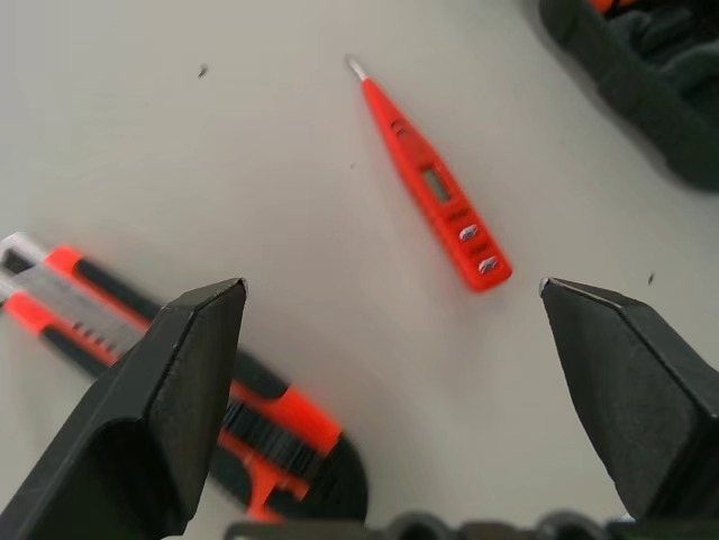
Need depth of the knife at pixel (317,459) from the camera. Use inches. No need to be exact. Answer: 5 inches.
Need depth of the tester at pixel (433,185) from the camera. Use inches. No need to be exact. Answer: 7 inches.
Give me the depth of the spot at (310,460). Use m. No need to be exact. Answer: 0.13 meters.
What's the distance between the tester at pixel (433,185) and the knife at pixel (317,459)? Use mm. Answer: 106 millimeters.
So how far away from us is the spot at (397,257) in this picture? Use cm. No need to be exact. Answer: 17 centimeters.
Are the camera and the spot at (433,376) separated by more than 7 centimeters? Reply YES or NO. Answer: YES.
